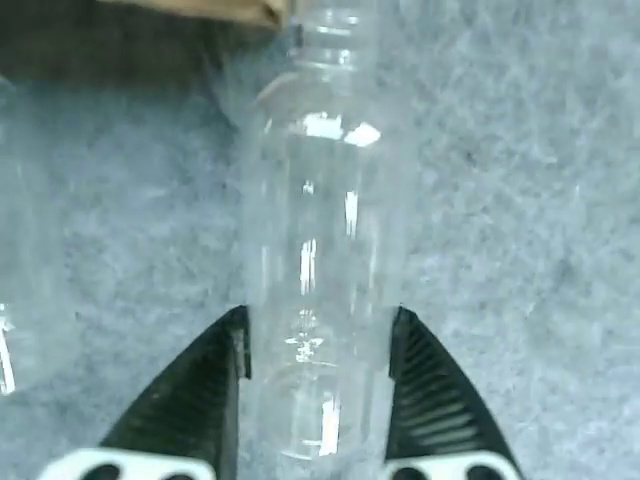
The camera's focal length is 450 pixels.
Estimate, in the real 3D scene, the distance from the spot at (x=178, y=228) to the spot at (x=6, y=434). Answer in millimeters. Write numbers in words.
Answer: One hundred twenty-two millimetres.
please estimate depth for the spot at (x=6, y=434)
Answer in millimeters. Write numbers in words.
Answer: One hundred eighty-five millimetres.
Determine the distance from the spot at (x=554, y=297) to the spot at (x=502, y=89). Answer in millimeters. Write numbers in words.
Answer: Seventy-six millimetres.
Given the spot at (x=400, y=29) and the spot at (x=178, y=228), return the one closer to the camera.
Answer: The spot at (x=400, y=29).
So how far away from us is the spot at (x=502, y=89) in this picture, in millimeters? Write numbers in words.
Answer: One hundred thirty-nine millimetres.
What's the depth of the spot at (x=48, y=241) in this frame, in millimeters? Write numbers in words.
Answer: One hundred fifty-seven millimetres.
